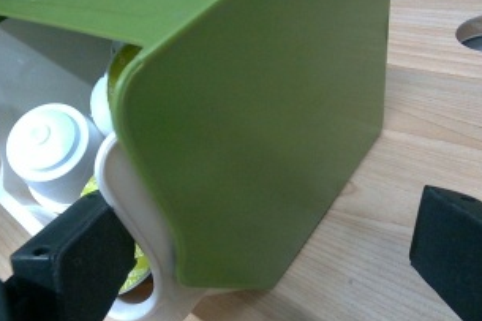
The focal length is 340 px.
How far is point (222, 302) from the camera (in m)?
0.169
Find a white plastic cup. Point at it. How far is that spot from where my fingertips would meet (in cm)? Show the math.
Where the fingertips would meet: pixel (264, 214), depth ≈ 11.2 cm
White plastic cup: pixel (52, 143), depth ≈ 13.6 cm
Ahead = object depth - fingertip depth = 13.6 - 11.2 = 2.4 cm
Right of the fingertips ≈ -8.2 cm
Down from the fingertips ≈ -2.7 cm
Straight-line distance = sqrt(ahead^2 + right^2 + down^2) = sqrt(2.4^2 + (-8.2)^2 + (-2.7)^2) = 9.0 cm
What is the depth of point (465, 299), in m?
0.077
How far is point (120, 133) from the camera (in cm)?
7.2
